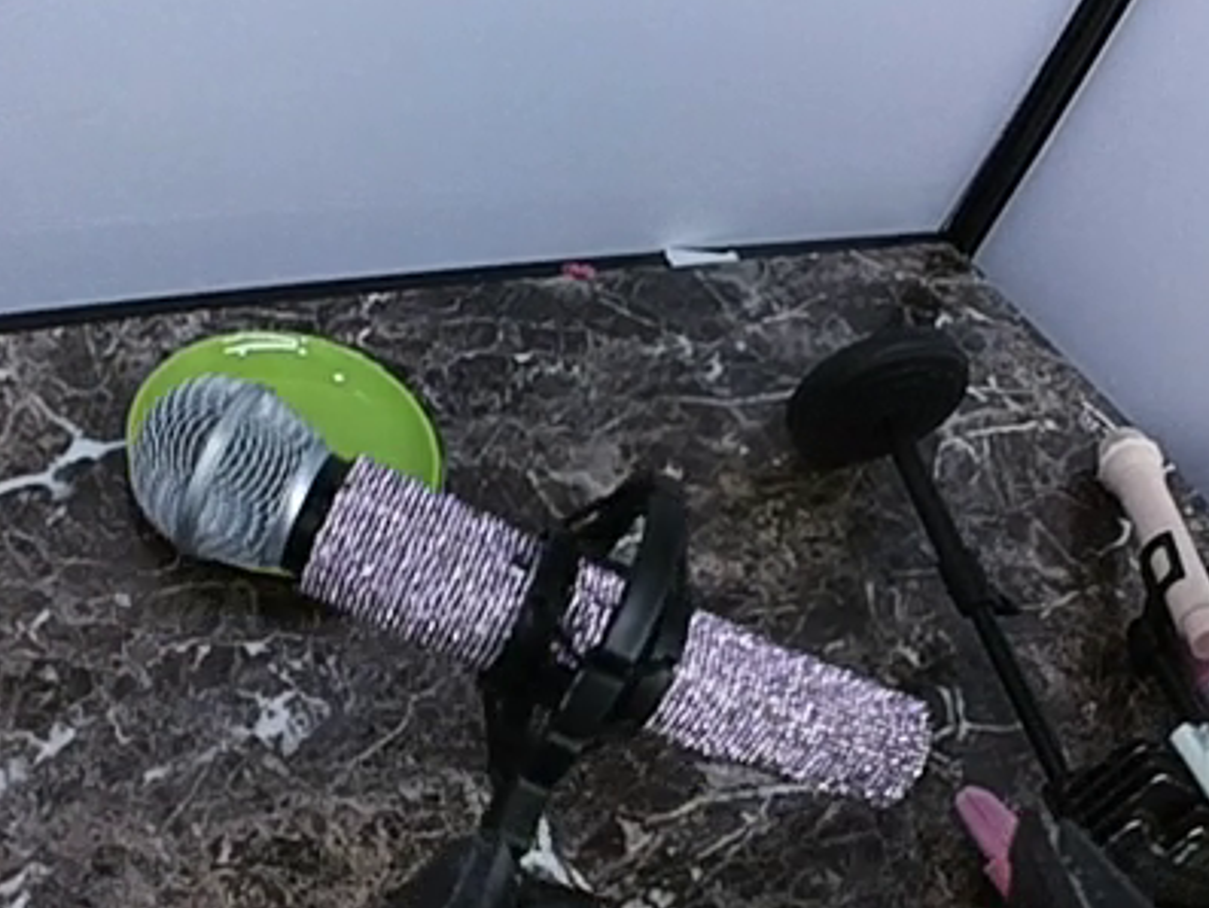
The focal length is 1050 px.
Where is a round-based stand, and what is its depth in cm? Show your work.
Pixel: (890, 385)
Endpoints: (794, 434), (965, 355)
Size in pixels = √((965 − 794)² + (434 − 355)²) = 188 px
Actual size ≈ 10.8 cm
Distance = focal length × actual size / size in pixels = 1050 × 10.8 / 188 = 60.3 cm
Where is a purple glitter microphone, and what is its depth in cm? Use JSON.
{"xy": [430, 568], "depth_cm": 25.6}
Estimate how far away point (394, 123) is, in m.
0.557
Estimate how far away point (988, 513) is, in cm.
66.2
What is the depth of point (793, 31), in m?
0.700
